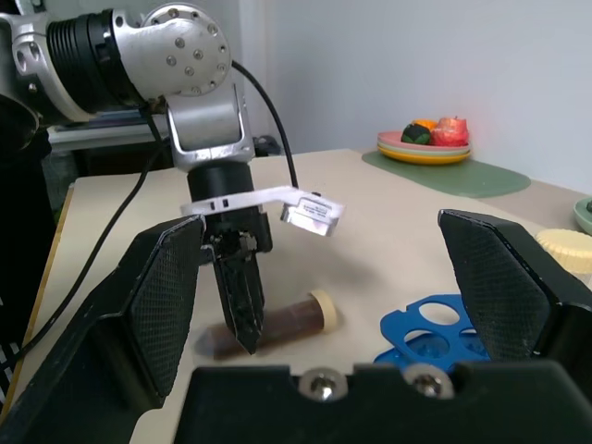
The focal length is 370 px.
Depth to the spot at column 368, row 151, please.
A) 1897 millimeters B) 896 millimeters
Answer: B
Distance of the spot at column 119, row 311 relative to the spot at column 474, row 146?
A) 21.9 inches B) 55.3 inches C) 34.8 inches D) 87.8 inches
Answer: C
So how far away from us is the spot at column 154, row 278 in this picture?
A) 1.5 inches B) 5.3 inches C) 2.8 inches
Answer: C
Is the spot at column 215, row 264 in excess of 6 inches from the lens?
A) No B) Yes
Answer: B
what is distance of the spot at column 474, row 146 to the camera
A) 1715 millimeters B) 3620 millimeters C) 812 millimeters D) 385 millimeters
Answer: C
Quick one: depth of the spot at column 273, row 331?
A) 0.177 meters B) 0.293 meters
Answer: B
